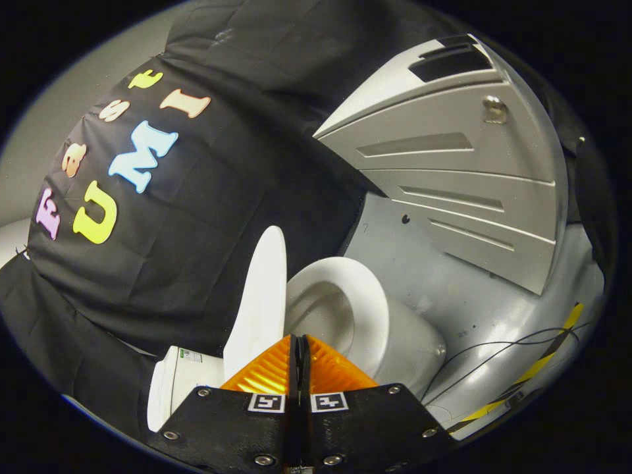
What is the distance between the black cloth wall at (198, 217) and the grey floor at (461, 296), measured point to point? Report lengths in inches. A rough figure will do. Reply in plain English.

Going straight from the black cloth wall at (198, 217) to the grey floor at (461, 296) covers 47 inches.

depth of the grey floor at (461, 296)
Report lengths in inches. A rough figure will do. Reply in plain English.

In camera coordinates, the grey floor at (461, 296) has a depth of 25 inches.

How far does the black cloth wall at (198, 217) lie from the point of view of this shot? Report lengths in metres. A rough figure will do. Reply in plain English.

From the viewpoint of this photo, the black cloth wall at (198, 217) is 0.94 metres away.

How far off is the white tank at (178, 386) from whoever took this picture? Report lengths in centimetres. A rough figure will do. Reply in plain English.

From the viewpoint of this photo, the white tank at (178, 386) is 31 centimetres away.

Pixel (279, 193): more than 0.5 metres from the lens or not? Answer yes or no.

Yes.

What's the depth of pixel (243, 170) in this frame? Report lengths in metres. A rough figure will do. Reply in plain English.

The distance between the lens and pixel (243, 170) is 1.02 metres.

